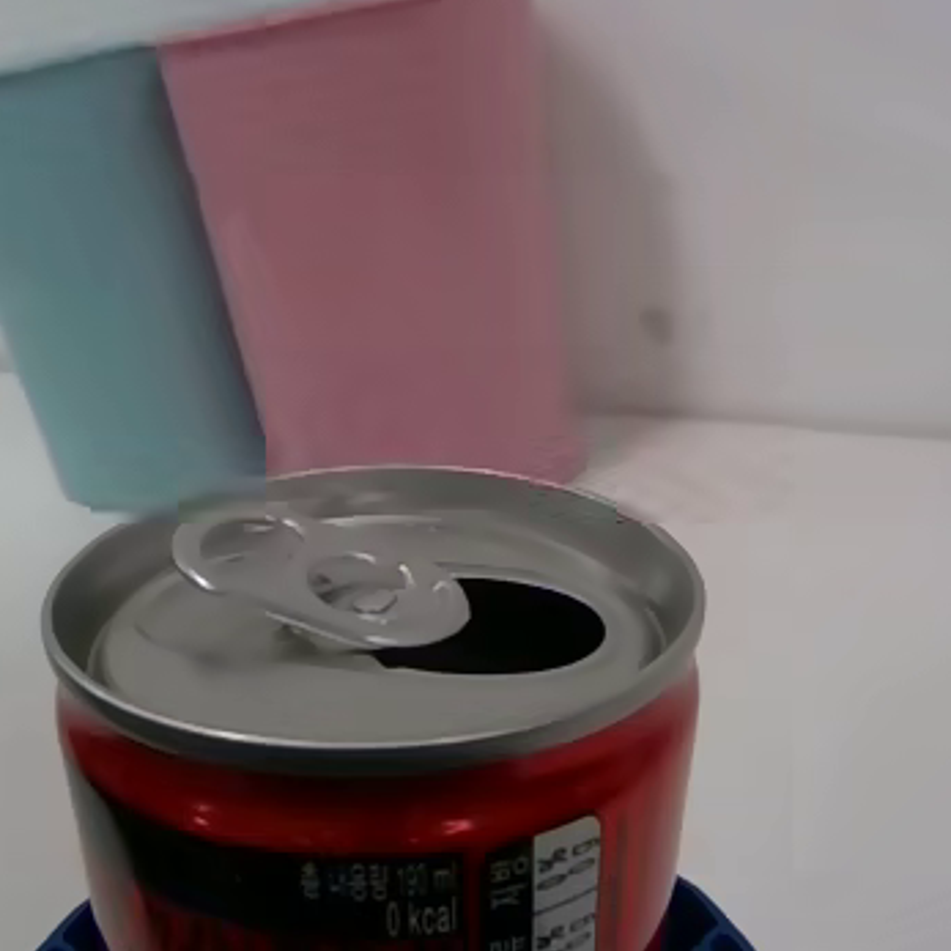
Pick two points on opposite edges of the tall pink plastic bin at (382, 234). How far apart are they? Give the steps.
Physical size ≈ 14.2 cm
Edge pixels: (217, 259), (549, 222)
Size in pixels = √((549 − 217)² + (259 − 222)²) = 334 px
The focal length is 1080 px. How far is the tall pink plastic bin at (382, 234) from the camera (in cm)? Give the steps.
Depth = focal length × physical size / size in pixels = 1080 × 14.2 / 334 = 45.9 cm
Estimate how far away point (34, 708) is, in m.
0.423
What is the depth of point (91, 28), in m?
0.646
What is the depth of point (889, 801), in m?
0.301
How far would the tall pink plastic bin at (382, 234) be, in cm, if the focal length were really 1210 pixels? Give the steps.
Depth = focal length × physical size / size in pixels = 1210 × 14.2 / 334 = 51.4 cm
